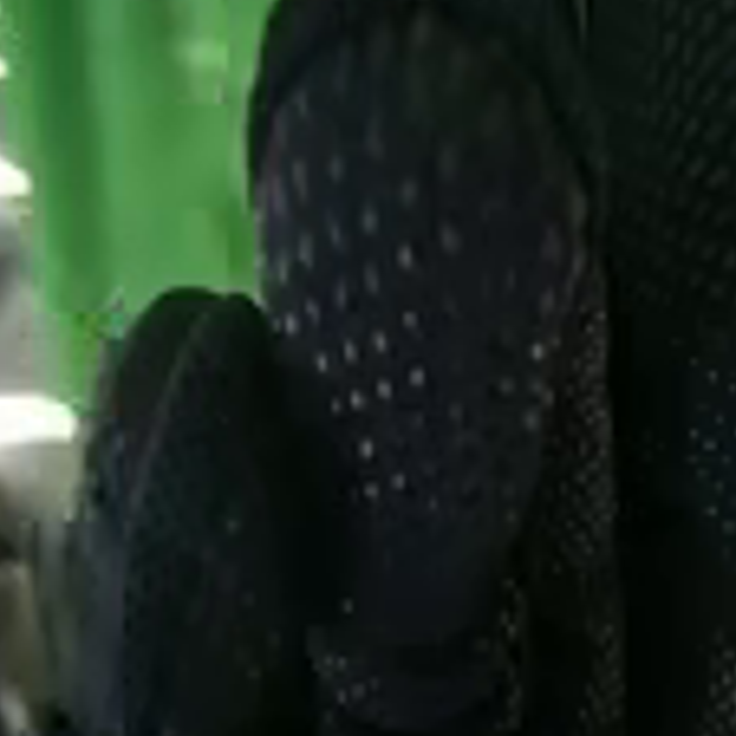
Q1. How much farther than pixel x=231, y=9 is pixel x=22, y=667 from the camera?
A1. Pixel x=22, y=667 is farther from the camera than pixel x=231, y=9 by 4.1 feet.

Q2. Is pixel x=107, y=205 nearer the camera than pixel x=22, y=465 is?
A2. Yes.

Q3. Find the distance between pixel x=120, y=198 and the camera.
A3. The photo places pixel x=120, y=198 at a depth of 4.1 feet.

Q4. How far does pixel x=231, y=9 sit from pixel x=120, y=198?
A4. The Euclidean distance from pixel x=120, y=198 to pixel x=231, y=9 measures 0.8 feet.

